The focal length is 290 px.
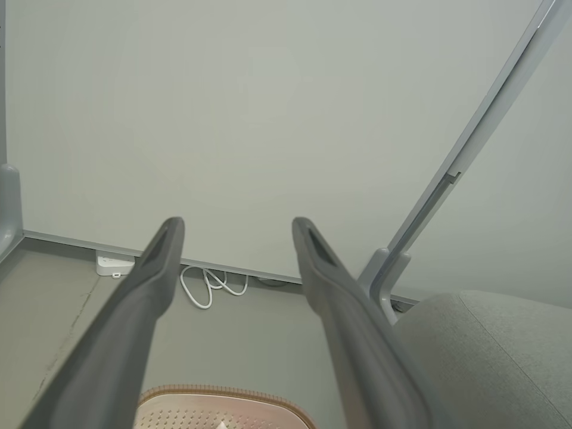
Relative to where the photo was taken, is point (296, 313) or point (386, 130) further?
point (296, 313)

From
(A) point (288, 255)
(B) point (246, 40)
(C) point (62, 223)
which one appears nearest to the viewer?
(B) point (246, 40)

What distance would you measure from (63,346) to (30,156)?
39.9cm

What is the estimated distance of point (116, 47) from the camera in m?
0.480

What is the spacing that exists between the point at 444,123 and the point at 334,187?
287 mm

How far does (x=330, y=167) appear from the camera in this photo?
705 millimetres

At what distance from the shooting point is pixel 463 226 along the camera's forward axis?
0.896 metres

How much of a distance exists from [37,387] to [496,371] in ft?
2.474

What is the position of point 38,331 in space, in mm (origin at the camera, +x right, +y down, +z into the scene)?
(-498, 240, 523)

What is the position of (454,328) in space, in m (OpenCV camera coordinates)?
(0.297, 0.201, 0.553)

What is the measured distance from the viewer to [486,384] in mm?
475

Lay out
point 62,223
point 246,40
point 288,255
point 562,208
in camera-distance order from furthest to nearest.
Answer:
point 562,208 > point 288,255 > point 62,223 > point 246,40

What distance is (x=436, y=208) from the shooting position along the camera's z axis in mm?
836

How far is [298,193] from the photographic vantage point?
724 millimetres

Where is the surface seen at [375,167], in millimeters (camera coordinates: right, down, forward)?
(213, -116, 732)

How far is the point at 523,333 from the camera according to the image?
1.698 ft

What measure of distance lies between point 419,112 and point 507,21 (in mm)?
237

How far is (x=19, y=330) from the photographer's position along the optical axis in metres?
0.507

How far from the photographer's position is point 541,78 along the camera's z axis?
69.6 centimetres

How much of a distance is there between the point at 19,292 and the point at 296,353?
2.183 feet

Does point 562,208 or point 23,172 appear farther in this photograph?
point 562,208

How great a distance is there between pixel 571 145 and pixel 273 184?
0.795 metres

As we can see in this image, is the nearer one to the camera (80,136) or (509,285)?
(80,136)
